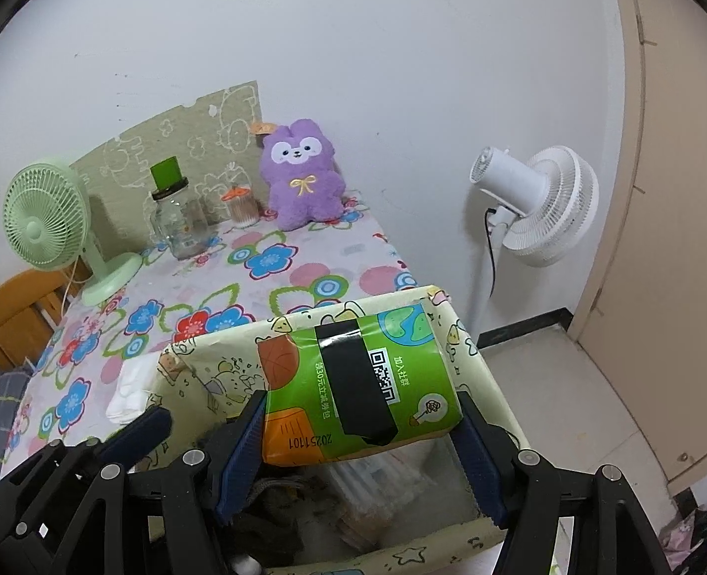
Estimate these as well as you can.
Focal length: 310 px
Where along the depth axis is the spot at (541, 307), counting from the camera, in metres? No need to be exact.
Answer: Approximately 1.06 m.
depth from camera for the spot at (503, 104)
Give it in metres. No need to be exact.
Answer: Approximately 0.58 m.
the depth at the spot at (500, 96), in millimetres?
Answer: Approximately 568 mm.
